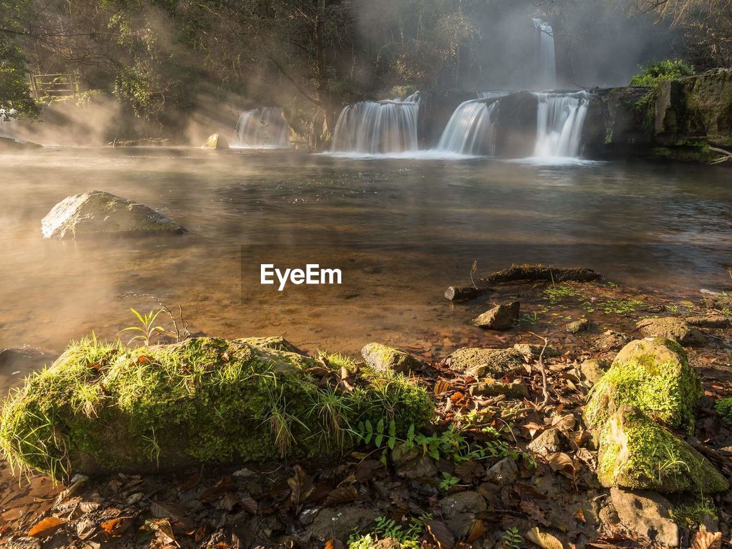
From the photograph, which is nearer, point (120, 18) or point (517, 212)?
point (517, 212)

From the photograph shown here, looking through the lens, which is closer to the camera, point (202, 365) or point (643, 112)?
point (202, 365)

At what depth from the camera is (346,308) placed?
5632 mm

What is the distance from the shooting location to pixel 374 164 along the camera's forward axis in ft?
71.7

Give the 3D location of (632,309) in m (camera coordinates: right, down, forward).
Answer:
(3.02, 0.40, 5.40)

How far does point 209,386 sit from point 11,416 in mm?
1066

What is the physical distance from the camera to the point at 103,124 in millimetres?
34933

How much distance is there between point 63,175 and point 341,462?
1950 centimetres

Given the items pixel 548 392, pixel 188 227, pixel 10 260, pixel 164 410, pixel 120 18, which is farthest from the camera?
pixel 120 18

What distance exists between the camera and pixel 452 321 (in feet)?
17.1

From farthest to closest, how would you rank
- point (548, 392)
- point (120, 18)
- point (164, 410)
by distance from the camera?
1. point (120, 18)
2. point (548, 392)
3. point (164, 410)

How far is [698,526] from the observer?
7.42 feet

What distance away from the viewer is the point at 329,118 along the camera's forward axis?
28602mm

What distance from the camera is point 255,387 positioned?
2.68 m

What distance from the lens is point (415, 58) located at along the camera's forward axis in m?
32.4

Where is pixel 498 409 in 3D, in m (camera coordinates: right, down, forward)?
(0.90, 0.92, 3.23)

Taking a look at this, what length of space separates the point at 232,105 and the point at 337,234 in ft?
91.7

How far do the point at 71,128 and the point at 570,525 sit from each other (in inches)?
1666

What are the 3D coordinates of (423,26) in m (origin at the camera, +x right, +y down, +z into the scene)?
(4.04, -17.54, 33.58)

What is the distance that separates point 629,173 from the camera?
17.6 m

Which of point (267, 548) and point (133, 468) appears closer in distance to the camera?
point (267, 548)

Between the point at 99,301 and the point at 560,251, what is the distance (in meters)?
7.01

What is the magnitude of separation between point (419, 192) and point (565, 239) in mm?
5988
